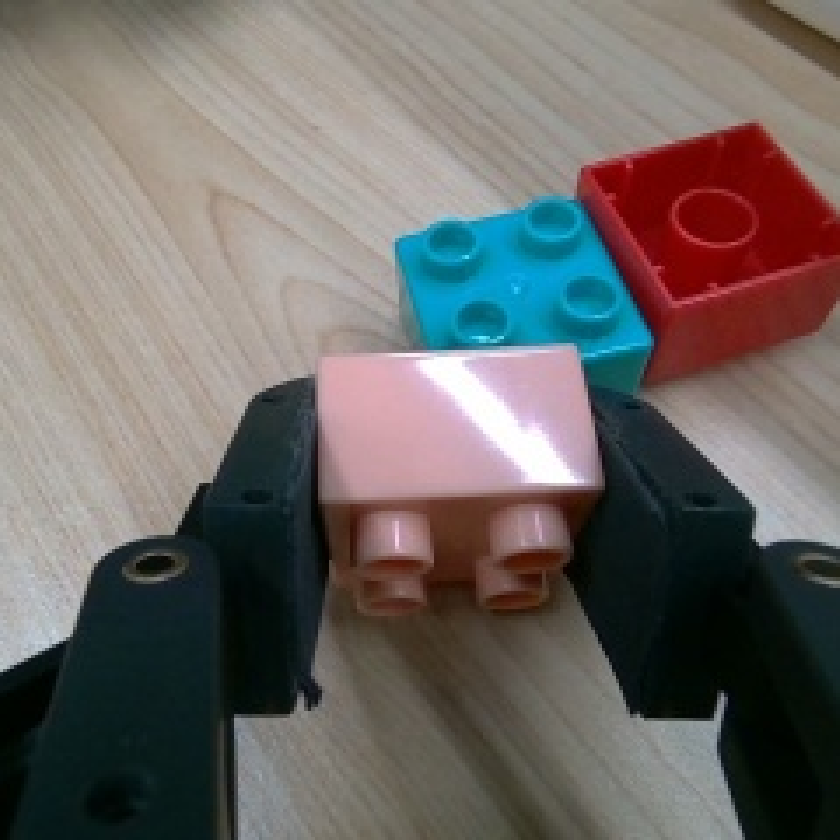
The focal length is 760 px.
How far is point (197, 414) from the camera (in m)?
0.131
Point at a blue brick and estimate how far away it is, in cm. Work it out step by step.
Position in the image: (512, 281)
Edges: (395, 251), (631, 302)
Size in the image = sqrt((631 - 395)**2 + (302 - 251)**2) = 241 px
Actual size ~ 3.7 cm
Distance = focal length * actual size / size in the image = 760 * 3.7 / 241 = 11.7 cm
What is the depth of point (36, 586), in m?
0.118
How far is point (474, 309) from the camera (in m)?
0.112
